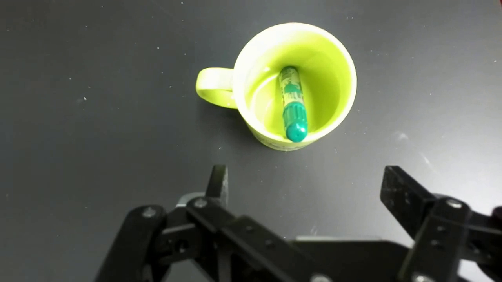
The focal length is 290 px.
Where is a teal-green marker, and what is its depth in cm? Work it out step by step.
Location: (293, 98)
Edge pixels: (283, 105), (304, 102)
Apparent span = √((304 - 283)² + (105 - 102)²) = 21 px
True span ≈ 1.5 cm
Depth = focal length · true span / apparent span = 290 · 1.5 / 21 = 20.7 cm
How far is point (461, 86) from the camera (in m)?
0.287
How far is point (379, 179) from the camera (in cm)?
28.5
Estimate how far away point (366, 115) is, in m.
0.291
